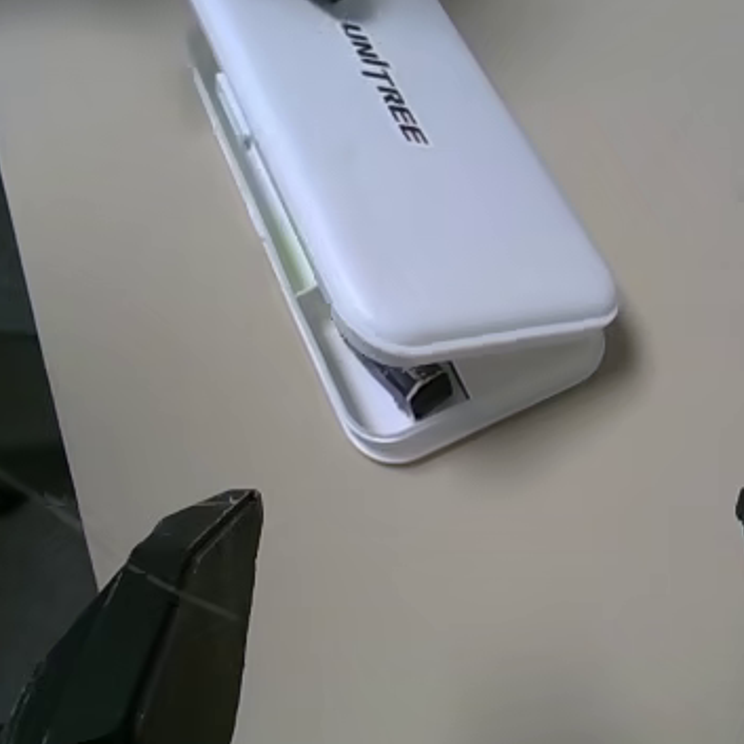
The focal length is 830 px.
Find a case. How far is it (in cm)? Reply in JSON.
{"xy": [407, 175], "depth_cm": 24.1}
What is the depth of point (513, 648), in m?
0.23
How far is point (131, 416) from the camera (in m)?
0.27
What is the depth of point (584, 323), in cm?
23.8
